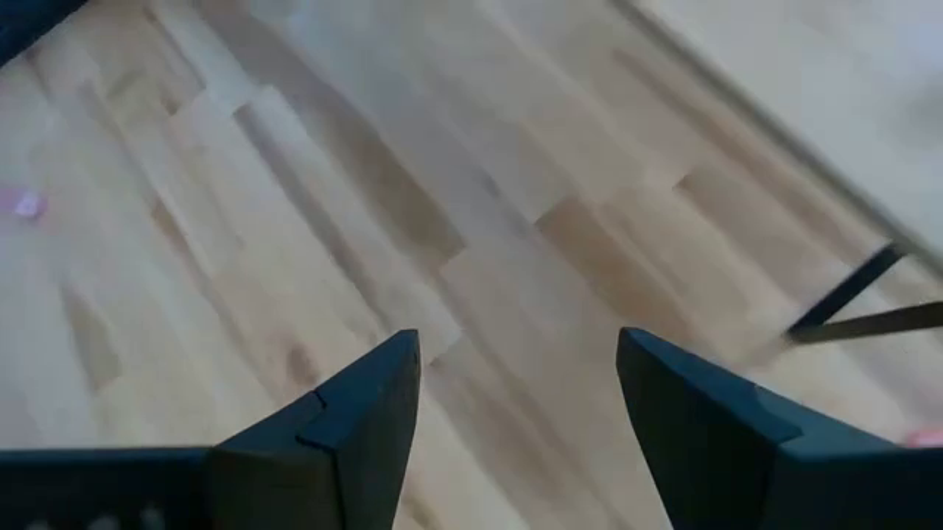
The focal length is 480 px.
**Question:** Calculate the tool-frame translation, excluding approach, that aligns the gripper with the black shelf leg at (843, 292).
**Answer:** 22.5 cm right; 6.9 cm down

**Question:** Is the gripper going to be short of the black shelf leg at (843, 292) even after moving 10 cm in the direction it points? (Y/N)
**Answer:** Y

